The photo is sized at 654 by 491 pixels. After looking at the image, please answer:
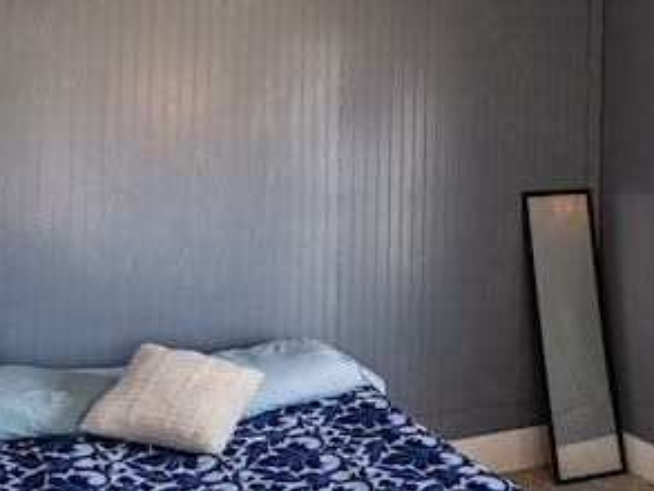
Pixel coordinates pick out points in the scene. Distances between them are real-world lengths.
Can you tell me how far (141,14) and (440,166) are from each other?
4.17 feet

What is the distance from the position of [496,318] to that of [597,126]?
96cm

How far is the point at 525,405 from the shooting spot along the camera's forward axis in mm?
3714

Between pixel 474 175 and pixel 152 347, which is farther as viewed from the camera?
pixel 474 175

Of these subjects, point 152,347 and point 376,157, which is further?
point 376,157

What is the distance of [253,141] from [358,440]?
4.37 feet

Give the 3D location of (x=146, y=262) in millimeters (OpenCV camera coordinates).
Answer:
(-641, 68, 3188)

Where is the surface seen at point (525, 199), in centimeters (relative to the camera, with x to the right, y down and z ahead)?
(85, -19, 372)

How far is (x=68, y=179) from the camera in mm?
3111

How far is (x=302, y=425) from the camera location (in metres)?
2.63

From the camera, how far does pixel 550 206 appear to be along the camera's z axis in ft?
12.3

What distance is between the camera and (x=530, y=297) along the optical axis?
3.73 meters

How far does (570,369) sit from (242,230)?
1.52m

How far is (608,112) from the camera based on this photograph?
3.80 m

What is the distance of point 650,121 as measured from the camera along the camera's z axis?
3551mm

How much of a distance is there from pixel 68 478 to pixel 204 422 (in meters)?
0.39

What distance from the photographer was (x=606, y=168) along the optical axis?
3.81m

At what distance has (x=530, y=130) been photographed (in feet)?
12.3

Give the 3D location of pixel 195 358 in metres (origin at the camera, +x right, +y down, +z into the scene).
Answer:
(-0.41, 0.36, 2.73)

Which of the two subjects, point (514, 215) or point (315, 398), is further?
point (514, 215)

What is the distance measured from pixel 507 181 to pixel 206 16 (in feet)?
4.51
